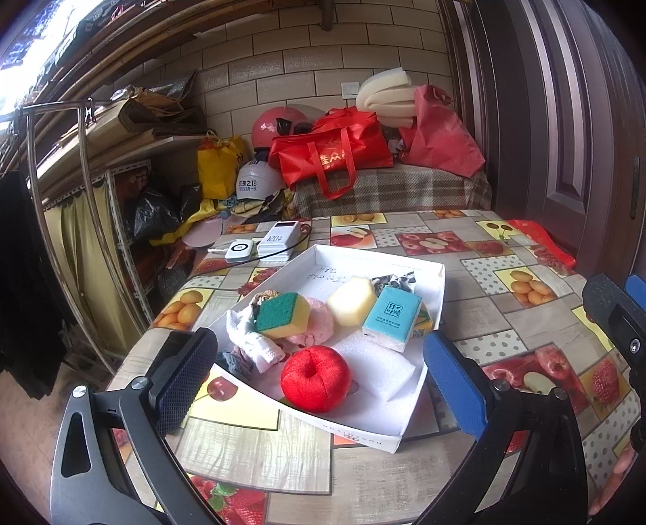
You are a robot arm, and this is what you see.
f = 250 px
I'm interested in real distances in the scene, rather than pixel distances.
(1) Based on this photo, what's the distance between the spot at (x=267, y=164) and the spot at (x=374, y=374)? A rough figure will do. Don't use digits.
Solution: Eighty-seven centimetres.
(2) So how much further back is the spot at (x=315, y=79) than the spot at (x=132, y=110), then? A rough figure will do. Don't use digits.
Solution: Forty-one centimetres.
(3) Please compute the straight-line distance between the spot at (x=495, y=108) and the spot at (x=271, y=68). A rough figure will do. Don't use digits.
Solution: Ninety-seven centimetres.
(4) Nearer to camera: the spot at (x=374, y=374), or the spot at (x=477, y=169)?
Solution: The spot at (x=374, y=374).
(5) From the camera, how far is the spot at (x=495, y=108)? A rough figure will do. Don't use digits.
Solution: Sixty centimetres.
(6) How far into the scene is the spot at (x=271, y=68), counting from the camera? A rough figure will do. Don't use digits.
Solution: Eighty-seven centimetres.
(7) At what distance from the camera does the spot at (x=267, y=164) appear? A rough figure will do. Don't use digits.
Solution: Ninety centimetres.
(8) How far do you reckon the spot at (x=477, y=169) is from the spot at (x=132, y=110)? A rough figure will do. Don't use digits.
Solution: One hundred fifteen centimetres.
